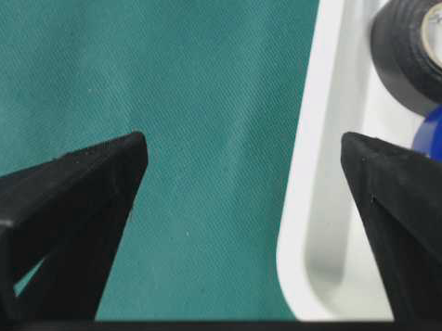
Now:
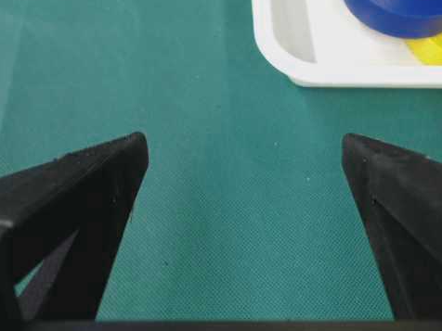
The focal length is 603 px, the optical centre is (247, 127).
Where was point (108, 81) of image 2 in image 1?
hidden
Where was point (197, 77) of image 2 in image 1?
[187, 235]
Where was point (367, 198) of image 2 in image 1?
on the gripper
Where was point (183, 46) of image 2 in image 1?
[181, 179]
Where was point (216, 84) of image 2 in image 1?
[210, 252]
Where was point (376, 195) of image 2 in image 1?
on the gripper
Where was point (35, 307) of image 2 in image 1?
on the gripper
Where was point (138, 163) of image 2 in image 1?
on the gripper
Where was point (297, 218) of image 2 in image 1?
out of view
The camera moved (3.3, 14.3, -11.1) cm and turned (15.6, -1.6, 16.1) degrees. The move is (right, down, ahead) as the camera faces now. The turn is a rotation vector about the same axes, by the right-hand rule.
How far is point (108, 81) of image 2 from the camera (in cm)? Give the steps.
In image 1: hidden, so can't triangulate
Depth ≈ 33.4 cm
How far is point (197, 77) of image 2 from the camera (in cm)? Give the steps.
In image 1: (187, 235)
Lens distortion: small
Corrected for the turn = (187, 235) rotated by (-15.6, 1.6, -16.1) degrees = (259, 427)
Parallax in y = 427 - 77 = 350 px
Pixels from centre = 427 - 127 = 300 px
Depth = (focal length * move down - pixels from centre * move ahead) / parallax = (603 * 14.3 - 300 * (-11.1)) / 350 = (8622.9 - (-3330)) / 350 = 11952.9 / 350 = 34.2 cm
